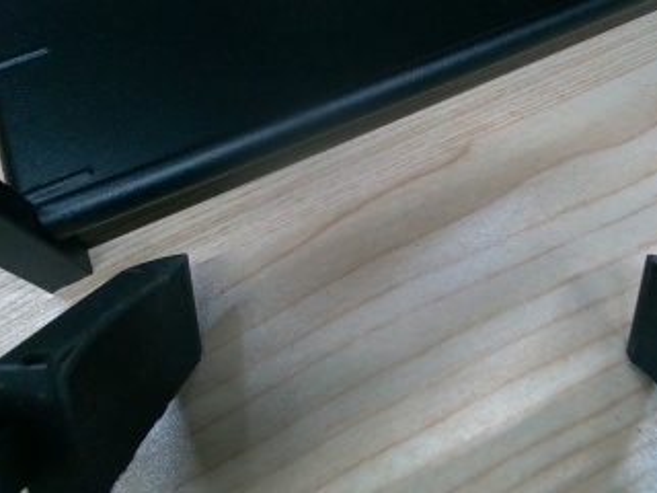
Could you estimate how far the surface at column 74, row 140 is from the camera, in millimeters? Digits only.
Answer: 161
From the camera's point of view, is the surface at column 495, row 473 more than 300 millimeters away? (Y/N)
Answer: N
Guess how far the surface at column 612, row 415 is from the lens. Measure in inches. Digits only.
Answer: 4.7
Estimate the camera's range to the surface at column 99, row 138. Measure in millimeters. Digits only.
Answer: 160
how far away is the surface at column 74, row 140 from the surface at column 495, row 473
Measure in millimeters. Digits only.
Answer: 172
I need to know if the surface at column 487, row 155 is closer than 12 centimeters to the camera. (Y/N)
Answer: N
